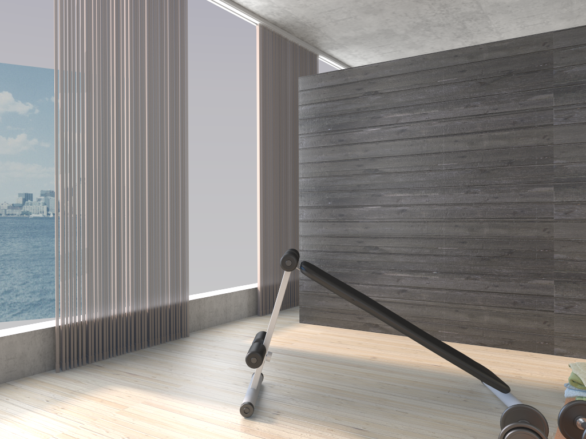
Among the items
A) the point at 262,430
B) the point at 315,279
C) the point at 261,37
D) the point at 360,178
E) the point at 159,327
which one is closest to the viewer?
the point at 262,430

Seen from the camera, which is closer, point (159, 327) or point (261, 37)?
point (159, 327)

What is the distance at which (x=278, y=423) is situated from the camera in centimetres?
225

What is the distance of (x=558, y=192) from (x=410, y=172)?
1.03 m

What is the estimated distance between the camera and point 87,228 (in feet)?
10.5

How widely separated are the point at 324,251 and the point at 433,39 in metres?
2.63

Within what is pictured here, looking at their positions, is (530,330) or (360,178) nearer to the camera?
(530,330)

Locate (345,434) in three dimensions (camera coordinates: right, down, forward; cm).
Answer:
(22, 91, 214)

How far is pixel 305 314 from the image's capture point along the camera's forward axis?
4.39 metres

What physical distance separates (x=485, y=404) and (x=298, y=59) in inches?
154

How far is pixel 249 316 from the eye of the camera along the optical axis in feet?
15.4

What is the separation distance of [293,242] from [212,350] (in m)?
1.89

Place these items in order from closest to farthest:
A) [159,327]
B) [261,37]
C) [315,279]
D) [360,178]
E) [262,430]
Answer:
1. [262,430]
2. [315,279]
3. [159,327]
4. [360,178]
5. [261,37]

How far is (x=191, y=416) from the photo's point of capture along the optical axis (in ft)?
7.66

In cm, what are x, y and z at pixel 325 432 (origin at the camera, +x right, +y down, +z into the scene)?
(14, 91, 216)

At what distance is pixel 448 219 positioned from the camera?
3.72 meters

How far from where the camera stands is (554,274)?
3.35 meters

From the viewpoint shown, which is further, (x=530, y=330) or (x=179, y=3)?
(x=179, y=3)

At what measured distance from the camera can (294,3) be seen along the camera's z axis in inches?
172

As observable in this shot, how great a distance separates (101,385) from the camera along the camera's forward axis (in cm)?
278

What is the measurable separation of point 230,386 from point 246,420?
0.49 m

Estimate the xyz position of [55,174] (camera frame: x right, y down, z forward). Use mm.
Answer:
(-1406, -270, 3009)

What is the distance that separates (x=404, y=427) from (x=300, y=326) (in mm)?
2124
